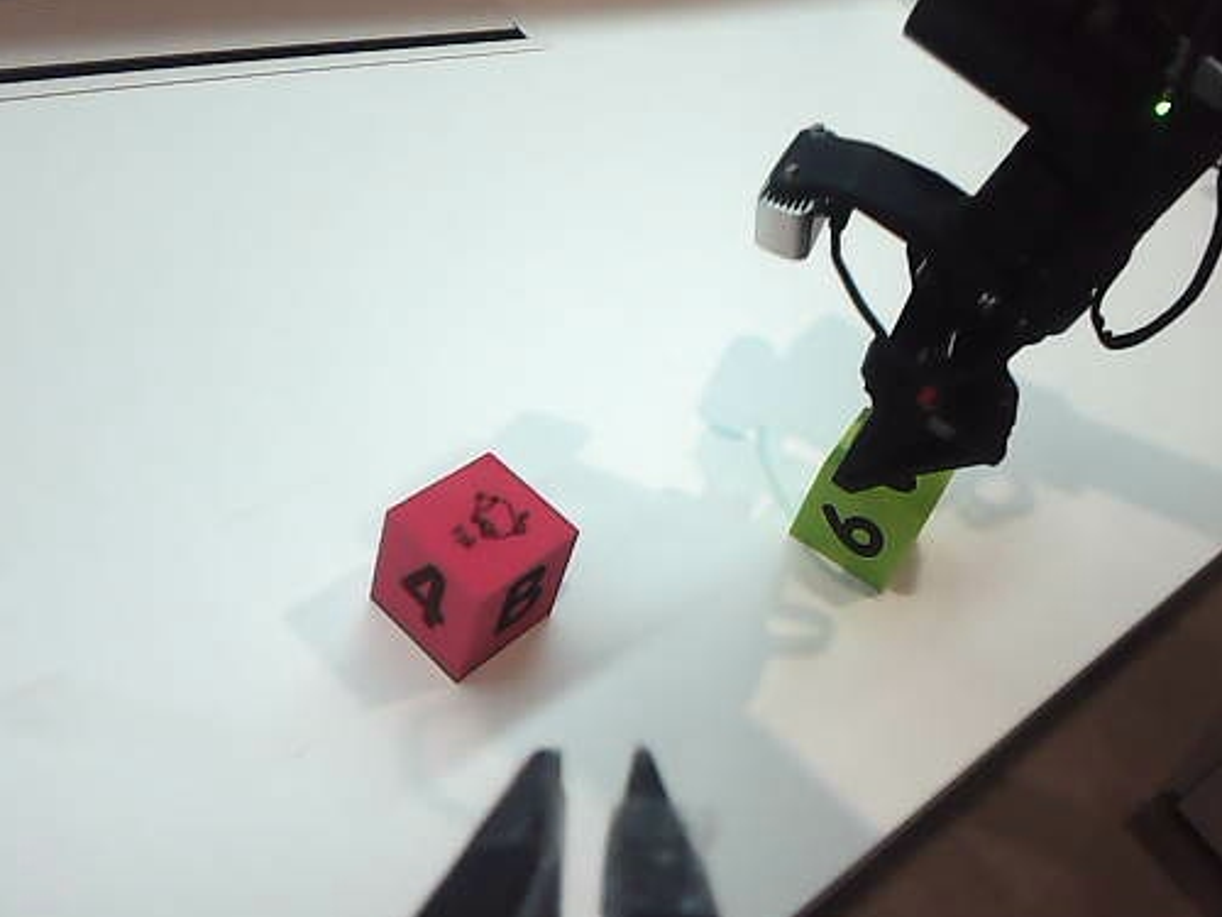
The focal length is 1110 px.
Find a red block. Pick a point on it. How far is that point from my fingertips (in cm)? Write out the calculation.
Where the fingertips would meet: pixel (594, 795), depth ≈ 9.5 cm
Red block: pixel (477, 548), depth ≈ 39.6 cm
Ahead = object depth - fingertip depth = 39.6 - 9.5 = 30.1 cm
Right of the fingertips ≈ -7.1 cm
Down from the fingertips ≈ 3.3 cm
Distance = sqrt(ahead^2 + right^2 + down^2) = sqrt(30.1^2 + (-7.1)^2 + 3.3^2) = 31.1 cm
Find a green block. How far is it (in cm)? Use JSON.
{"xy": [868, 529], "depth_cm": 48.9}
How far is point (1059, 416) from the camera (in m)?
0.649
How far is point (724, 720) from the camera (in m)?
0.431
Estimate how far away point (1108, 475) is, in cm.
62.1
